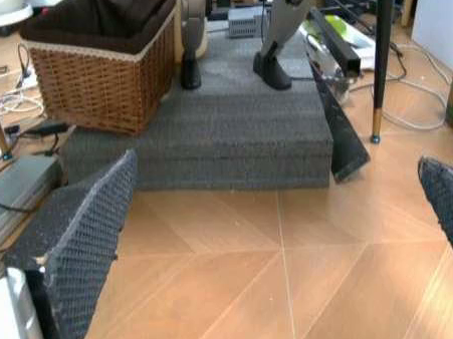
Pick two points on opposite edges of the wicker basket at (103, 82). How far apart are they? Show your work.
True size: about 42.0 cm
Edge pixels: (41, 95), (174, 69)
Size in pixels = sqrt((174 - 41)^2 + (95 - 69)^2) = 136 px
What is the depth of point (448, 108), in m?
1.116
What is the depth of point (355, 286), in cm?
68.1
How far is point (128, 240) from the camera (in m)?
0.805
